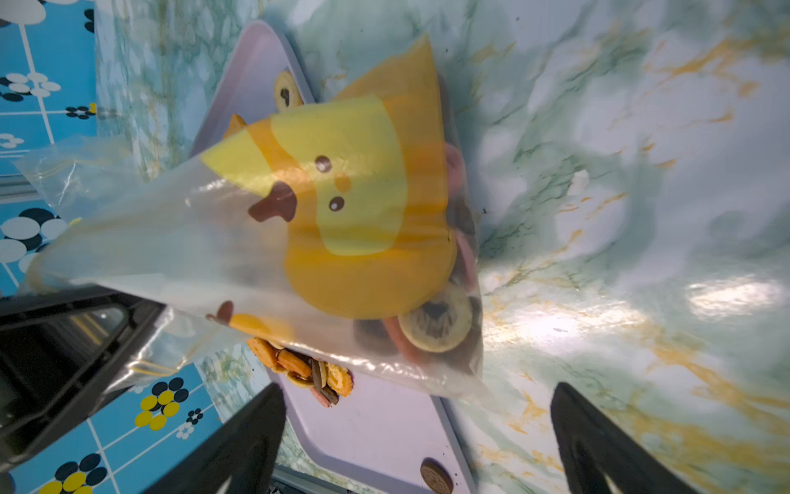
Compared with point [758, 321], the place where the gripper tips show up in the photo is lower.
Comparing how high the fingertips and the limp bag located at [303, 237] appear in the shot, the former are lower.
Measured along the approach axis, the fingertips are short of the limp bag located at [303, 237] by 0.038 metres.
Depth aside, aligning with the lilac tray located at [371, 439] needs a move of 0.038 metres left and 0.187 metres down.
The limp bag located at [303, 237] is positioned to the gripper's left.
